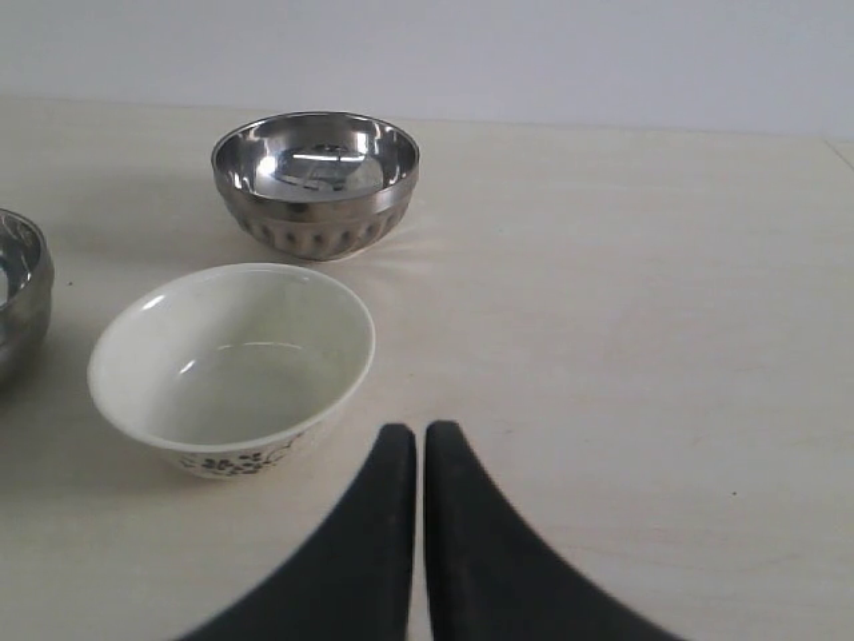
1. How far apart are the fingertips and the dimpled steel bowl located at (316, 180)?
383 mm.
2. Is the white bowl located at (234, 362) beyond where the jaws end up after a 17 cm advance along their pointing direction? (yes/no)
Yes.
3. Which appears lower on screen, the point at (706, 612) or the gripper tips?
The point at (706, 612).
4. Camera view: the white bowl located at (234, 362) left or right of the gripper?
Left.
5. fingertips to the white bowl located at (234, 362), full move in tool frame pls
Left by 103 mm / down by 92 mm / forward by 230 mm.
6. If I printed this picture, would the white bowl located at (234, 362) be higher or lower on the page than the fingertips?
Higher.
